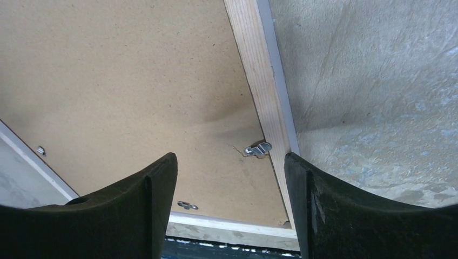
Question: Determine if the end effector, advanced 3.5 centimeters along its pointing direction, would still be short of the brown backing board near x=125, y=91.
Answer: yes

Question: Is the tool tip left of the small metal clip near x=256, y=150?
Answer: yes

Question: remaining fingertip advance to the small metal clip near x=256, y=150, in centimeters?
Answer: ~1.0 centimeters

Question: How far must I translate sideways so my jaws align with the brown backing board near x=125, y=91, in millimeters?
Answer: left 79 millimeters

